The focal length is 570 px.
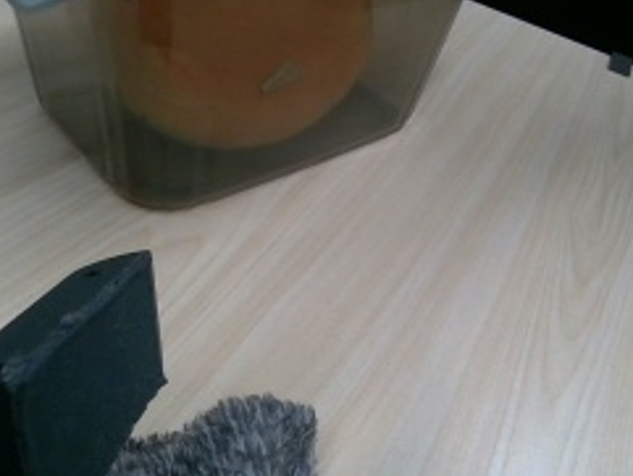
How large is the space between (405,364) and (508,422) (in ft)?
0.149

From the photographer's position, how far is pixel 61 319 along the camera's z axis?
0.071 m

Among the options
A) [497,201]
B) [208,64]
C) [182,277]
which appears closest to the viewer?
[208,64]

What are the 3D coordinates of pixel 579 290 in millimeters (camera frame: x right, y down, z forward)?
(133, 27, 281)

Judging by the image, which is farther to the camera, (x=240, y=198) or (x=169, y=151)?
(x=240, y=198)

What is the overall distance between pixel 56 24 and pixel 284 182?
12.5 centimetres

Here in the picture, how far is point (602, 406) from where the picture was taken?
230 mm

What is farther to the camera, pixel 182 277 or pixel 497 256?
pixel 497 256

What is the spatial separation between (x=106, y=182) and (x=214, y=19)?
0.356 ft

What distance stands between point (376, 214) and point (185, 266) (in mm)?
103

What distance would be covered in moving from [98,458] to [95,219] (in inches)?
7.93

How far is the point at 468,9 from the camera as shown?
552 millimetres

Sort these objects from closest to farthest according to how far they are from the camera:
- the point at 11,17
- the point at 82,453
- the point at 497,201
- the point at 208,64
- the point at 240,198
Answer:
the point at 82,453
the point at 208,64
the point at 240,198
the point at 497,201
the point at 11,17

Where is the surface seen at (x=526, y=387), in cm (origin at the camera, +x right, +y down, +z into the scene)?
(8.7, 6.2, 23.1)

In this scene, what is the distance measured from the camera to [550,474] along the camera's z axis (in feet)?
0.668

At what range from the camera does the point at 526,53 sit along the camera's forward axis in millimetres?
496

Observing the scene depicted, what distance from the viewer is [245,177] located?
0.939 ft

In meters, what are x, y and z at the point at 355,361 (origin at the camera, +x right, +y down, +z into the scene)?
(0.016, 0.049, 0.228)

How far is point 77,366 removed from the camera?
0.233ft

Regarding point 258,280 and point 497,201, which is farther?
point 497,201

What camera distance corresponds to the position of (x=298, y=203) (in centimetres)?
29.3

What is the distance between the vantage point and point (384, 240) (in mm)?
284

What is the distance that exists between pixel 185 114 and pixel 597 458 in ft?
0.695
